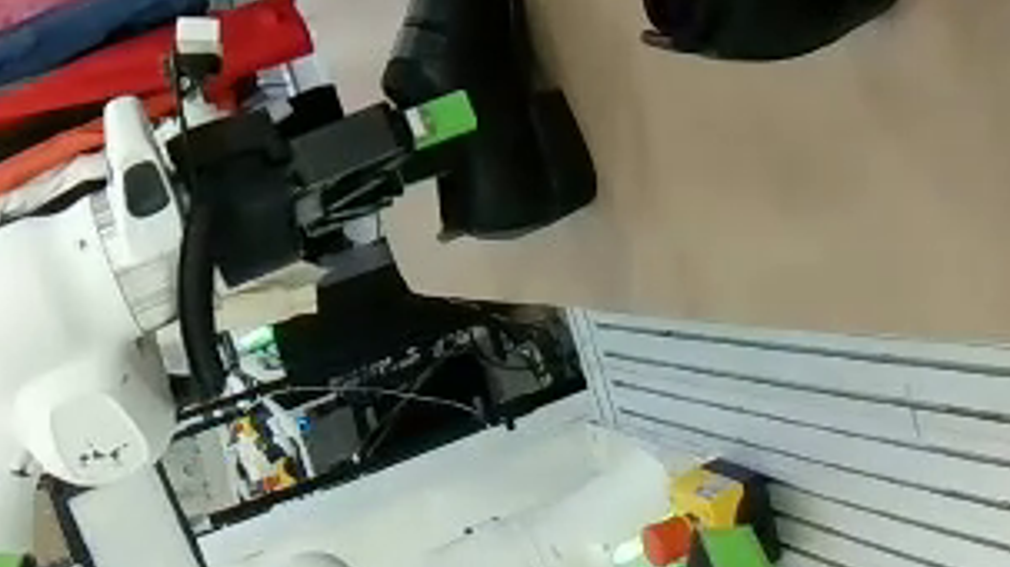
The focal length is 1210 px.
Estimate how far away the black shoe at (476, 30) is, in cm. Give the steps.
Actual size ~ 9.4 cm
Edges: (388, 63), (526, 12)
Size in the image = sqrt((526 - 388)**2 + (63 - 12)**2) = 147 px
Depth = focal length * actual size / size in the image = 1210 * 9.4 / 147 = 77.4 cm
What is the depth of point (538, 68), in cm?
77.0
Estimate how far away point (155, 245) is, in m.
0.65
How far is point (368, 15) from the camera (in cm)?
107.2
